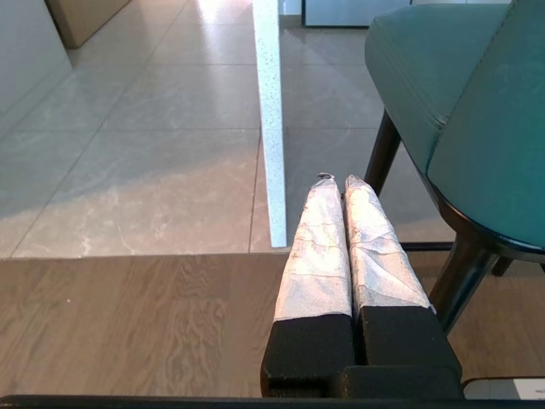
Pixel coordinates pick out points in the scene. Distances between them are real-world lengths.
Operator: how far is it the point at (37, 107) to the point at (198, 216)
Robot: 40.4 inches
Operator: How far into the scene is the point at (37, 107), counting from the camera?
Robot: 64.2 inches
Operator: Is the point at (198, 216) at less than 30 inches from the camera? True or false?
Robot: false
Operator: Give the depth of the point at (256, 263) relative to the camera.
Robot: 38.1 inches
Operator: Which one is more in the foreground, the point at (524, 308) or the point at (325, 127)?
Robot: the point at (524, 308)
